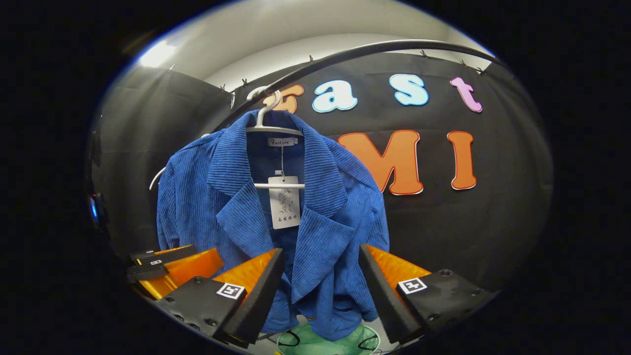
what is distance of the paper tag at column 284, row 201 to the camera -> Around 10.5 inches.
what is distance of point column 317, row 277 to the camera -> Around 8.6 inches.
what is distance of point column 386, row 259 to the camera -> Around 4.4 inches.
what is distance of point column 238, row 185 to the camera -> Around 8.1 inches.
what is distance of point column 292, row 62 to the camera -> Around 34.0 inches.
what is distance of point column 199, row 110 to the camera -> Around 29.4 inches.
